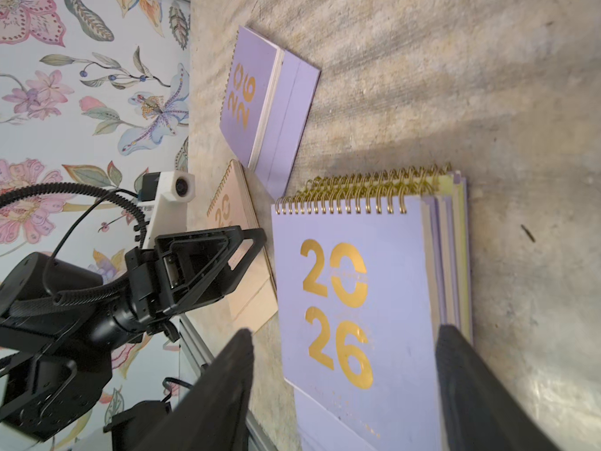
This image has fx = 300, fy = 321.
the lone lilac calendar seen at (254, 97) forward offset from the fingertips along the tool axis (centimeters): 32.4
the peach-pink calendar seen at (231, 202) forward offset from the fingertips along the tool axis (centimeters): 31.8
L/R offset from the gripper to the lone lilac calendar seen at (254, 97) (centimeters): left by 11.2
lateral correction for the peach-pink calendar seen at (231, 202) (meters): left by 0.162
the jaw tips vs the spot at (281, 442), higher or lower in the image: higher
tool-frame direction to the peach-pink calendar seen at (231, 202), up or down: down
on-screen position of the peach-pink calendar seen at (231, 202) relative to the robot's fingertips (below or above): above
